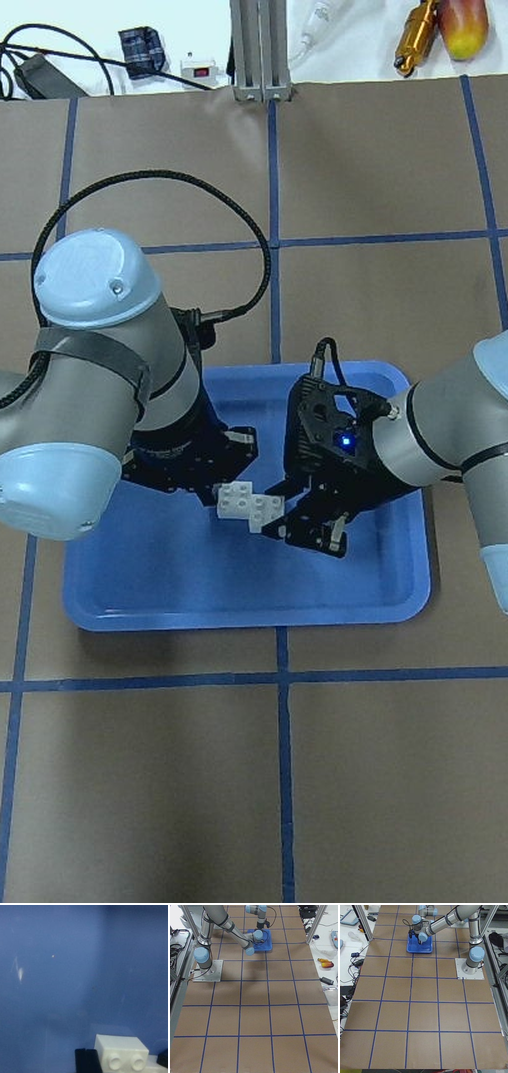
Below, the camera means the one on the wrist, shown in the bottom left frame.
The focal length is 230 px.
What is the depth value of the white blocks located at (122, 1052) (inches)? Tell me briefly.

It's roughly 6.1 inches from the lens.

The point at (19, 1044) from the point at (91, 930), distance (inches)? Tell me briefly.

They're about 3.6 inches apart.

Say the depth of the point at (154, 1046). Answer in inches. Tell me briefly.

7.1 inches from the camera.

